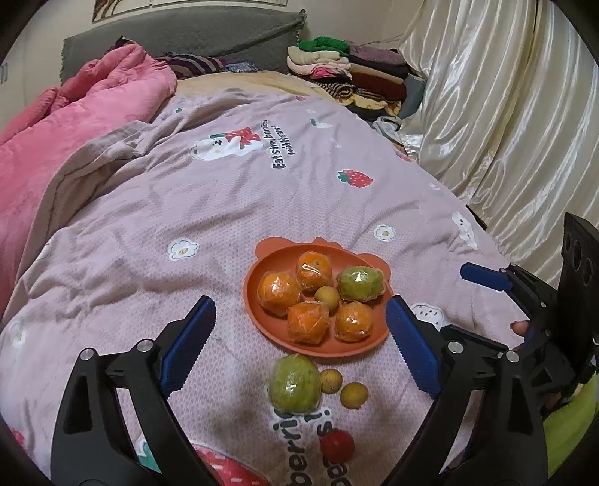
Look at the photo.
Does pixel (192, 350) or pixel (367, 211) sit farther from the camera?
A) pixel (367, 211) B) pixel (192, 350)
A) pixel (367, 211)
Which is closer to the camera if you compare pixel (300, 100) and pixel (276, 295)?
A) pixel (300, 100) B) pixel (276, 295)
B) pixel (276, 295)
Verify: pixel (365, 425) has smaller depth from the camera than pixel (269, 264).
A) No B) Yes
B) Yes
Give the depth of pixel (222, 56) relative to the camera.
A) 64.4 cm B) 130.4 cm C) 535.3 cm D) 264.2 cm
B) 130.4 cm
